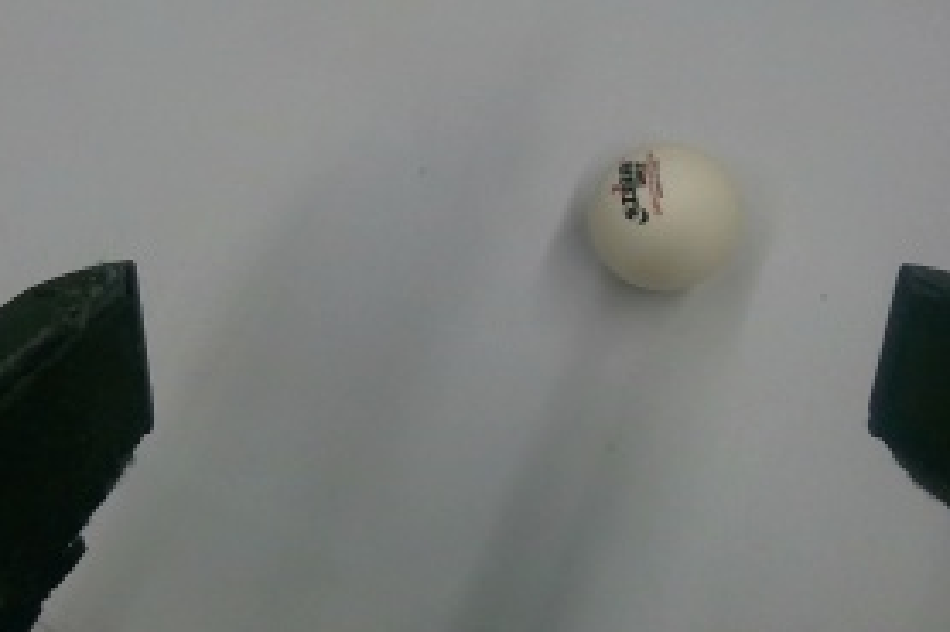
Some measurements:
> how far away is the ball from the camera in this shot
(A) 0.400 m (B) 0.275 m (C) 0.189 m (D) 0.582 m
(C) 0.189 m
> I'd like to know the width of the ball.
(A) 0.089 m (B) 0.040 m
(B) 0.040 m
